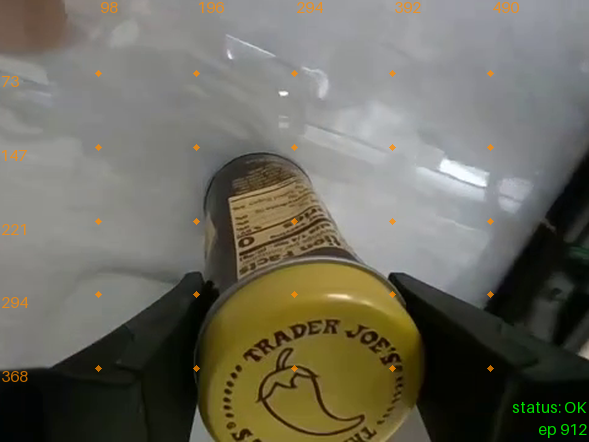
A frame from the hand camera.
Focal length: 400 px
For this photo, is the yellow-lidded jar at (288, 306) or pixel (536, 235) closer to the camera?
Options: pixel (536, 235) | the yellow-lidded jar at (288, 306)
the yellow-lidded jar at (288, 306)
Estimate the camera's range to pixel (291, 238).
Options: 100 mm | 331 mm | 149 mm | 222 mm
100 mm
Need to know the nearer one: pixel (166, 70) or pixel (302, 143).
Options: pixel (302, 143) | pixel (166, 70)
pixel (166, 70)
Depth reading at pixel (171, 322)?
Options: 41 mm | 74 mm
74 mm
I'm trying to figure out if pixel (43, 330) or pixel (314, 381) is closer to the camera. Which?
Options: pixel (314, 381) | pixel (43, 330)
pixel (314, 381)
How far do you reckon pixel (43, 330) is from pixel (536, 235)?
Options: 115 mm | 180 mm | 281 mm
281 mm
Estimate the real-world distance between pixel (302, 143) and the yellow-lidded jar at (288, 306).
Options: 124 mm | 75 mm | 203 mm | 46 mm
124 mm
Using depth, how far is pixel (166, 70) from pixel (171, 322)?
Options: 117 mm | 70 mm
117 mm
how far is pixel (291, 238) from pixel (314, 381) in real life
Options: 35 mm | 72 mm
35 mm
